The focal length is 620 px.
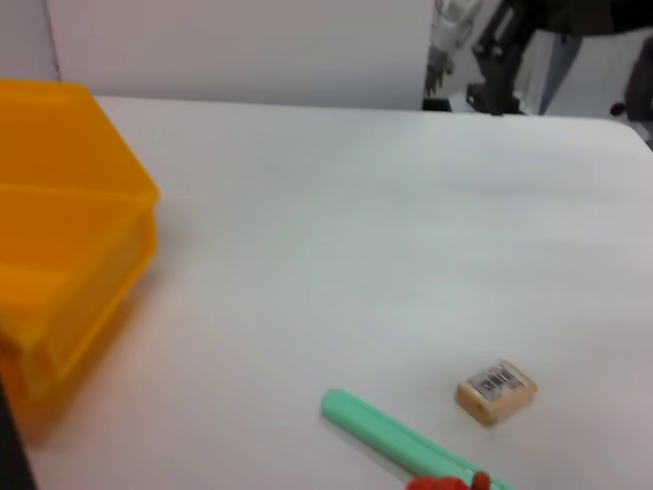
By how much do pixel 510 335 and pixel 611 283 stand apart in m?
0.09

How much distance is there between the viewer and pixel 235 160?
549 millimetres

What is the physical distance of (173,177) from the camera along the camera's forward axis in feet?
1.71

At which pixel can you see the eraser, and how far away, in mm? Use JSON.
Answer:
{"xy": [494, 390], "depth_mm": 296}

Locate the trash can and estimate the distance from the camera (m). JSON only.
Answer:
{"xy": [61, 234], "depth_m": 0.373}

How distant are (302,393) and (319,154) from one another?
0.968 ft

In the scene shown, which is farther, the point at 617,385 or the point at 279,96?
the point at 279,96

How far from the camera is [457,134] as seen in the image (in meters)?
0.60

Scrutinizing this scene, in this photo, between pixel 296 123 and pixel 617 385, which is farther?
pixel 296 123

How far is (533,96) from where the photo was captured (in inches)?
79.48

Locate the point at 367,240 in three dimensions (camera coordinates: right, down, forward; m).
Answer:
(0.034, -0.005, 0.437)

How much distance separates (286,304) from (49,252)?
0.15 metres

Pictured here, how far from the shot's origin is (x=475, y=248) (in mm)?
429

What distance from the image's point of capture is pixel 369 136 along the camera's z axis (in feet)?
1.97

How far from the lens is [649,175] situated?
531mm

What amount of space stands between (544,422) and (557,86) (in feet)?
5.81

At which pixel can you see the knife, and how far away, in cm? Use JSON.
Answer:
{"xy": [393, 438], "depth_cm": 27.6}

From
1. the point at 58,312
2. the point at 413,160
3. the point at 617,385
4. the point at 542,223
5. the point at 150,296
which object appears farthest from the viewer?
the point at 413,160

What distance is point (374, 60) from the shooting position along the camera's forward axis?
2.217 ft

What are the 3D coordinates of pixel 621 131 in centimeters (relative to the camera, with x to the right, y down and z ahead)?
(29.5, -11.4, 61.4)
